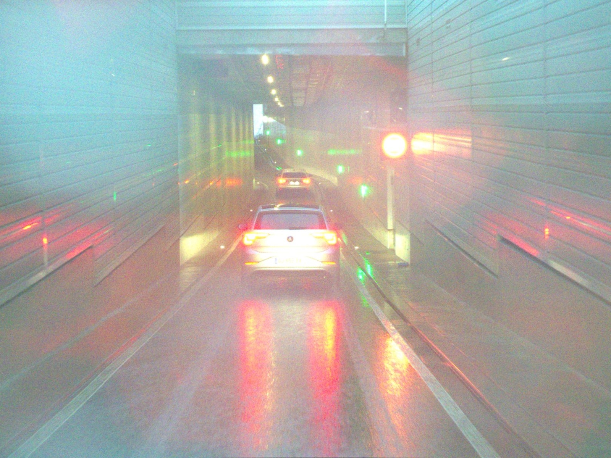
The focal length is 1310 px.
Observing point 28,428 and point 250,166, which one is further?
point 250,166

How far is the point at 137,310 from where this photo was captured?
59.5ft

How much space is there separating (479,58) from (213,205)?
56.7 feet

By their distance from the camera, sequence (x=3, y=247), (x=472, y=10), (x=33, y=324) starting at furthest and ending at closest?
(x=472, y=10), (x=33, y=324), (x=3, y=247)

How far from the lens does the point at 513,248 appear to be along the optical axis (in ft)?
51.5

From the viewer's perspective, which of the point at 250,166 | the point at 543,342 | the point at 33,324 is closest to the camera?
the point at 33,324

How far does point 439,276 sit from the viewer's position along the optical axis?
78.7ft

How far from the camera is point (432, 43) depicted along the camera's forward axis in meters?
24.3

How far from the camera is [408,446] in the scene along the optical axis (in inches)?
339

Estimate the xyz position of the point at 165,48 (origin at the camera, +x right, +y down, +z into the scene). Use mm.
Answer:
(-2475, -3172, 23119)

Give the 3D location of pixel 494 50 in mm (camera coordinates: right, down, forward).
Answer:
(2333, -2187, 16162)

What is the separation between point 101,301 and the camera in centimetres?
1556

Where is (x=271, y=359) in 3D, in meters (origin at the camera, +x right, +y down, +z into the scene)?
(-0.55, 2.10, 21.20)

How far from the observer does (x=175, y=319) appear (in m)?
17.5

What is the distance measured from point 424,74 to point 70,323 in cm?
1378

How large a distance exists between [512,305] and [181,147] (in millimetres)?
11435

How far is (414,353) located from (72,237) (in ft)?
12.4

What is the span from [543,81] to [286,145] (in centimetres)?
862

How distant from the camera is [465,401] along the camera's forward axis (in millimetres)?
10448

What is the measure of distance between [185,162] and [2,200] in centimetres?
1626

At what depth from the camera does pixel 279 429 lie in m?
21.0

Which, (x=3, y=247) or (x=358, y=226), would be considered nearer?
(x=3, y=247)

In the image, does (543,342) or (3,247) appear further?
(543,342)
